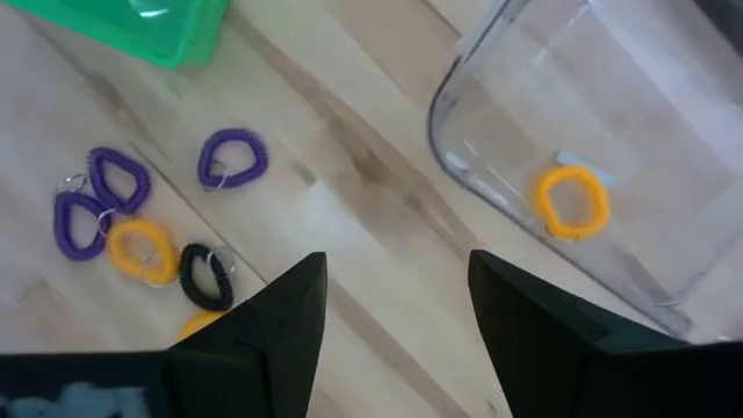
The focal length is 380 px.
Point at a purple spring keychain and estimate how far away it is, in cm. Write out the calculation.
Location: (213, 181)
Endpoints: (200, 159), (267, 159)
Size in pixels = 267 - 200 = 67 px
Actual size: about 5.1 cm
Depth = focal length * actual size / size in pixels = 380 * 5.1 / 67 = 28.9 cm
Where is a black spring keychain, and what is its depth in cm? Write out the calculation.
Location: (217, 305)
Endpoints: (198, 243), (211, 310)
Size in pixels = sqrt((211 - 198)^2 + (310 - 243)^2) = 68 px
Actual size: about 5.3 cm
Depth = focal length * actual size / size in pixels = 380 * 5.3 / 68 = 29.6 cm
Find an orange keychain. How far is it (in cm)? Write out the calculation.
Location: (571, 173)
Endpoints: (564, 166), (579, 239)
Size in pixels = sqrt((579 - 564)^2 + (239 - 166)^2) = 75 px
Actual size: about 5.4 cm
Depth = focal length * actual size / size in pixels = 380 * 5.4 / 75 = 27.4 cm
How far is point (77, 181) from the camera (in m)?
0.29
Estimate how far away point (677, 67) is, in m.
0.26
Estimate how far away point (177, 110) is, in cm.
28.3
